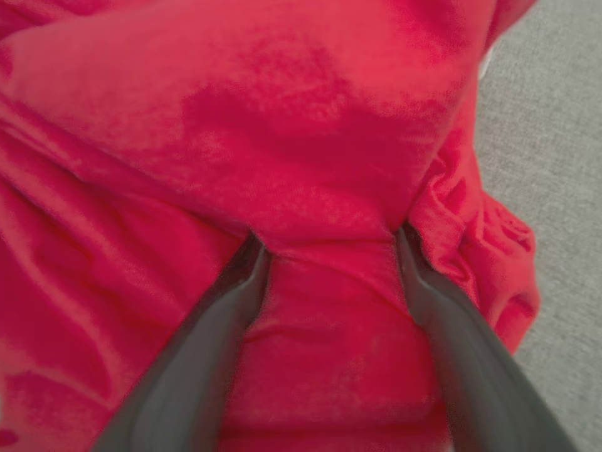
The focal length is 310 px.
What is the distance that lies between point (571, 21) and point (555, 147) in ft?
0.240

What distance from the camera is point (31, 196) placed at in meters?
0.100

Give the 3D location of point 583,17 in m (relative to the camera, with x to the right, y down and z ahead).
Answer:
(0.131, -0.097, 0.123)

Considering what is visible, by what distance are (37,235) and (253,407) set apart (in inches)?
3.36

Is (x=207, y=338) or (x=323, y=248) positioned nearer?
(x=207, y=338)

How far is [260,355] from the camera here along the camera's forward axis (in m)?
0.091

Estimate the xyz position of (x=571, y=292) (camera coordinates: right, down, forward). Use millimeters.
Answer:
(87, 22, 90)

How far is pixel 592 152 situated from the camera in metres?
0.102

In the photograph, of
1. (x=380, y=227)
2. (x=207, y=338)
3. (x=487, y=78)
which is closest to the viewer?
(x=207, y=338)

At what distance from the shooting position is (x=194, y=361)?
2.59 inches

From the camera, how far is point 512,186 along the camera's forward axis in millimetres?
101

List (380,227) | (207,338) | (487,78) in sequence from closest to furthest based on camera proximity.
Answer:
(207,338), (380,227), (487,78)

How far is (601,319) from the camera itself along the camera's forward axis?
3.43 inches

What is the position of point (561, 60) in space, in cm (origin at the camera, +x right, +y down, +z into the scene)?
(11.0, -7.0, 11.6)

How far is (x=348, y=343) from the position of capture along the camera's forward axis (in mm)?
90

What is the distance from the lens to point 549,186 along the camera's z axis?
0.100 m

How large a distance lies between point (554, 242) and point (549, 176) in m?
0.024

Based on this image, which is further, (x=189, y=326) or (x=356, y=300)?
(x=356, y=300)

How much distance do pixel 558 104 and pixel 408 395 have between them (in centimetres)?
12.2

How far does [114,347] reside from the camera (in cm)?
8.8

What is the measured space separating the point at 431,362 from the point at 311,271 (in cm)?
4.3

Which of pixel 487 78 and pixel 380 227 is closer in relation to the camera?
pixel 380 227

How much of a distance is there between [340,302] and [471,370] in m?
0.042
